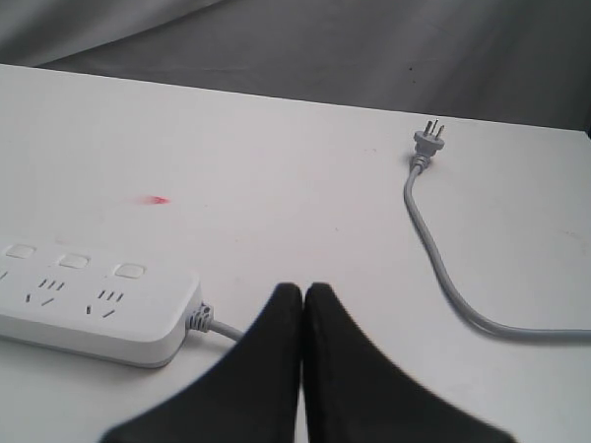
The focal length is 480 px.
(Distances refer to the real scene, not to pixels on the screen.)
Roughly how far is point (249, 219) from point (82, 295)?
0.170m

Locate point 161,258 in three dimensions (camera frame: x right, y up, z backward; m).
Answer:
(-0.109, -0.030, -0.397)

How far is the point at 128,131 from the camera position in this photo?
1.891 feet

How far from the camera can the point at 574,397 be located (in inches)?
12.46

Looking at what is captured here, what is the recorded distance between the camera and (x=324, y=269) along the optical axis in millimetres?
400

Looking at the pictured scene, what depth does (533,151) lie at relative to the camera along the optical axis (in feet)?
1.953

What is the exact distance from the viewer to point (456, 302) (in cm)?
37.6

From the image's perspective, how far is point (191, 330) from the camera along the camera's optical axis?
1.119ft

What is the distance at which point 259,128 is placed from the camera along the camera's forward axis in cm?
60.5

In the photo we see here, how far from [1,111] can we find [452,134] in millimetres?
564

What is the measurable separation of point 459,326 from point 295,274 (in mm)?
129

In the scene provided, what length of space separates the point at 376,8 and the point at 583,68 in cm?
48.4

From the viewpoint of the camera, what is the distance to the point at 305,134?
0.601 metres

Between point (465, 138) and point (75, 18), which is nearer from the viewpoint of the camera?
point (465, 138)

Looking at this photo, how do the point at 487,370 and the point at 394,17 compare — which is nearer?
the point at 487,370

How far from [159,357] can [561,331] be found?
28.3cm

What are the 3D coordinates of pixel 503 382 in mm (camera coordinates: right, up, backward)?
(136, -105, -322)

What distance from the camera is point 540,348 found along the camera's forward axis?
347mm

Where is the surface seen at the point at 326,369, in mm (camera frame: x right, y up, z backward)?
(5, -24, -78)

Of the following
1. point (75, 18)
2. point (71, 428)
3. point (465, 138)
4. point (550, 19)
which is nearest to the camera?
point (71, 428)

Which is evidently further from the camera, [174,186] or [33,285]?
[174,186]

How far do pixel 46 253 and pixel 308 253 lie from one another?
200 mm

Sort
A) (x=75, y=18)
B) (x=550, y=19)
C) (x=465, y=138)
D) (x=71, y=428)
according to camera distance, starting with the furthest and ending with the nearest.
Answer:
(x=75, y=18)
(x=550, y=19)
(x=465, y=138)
(x=71, y=428)
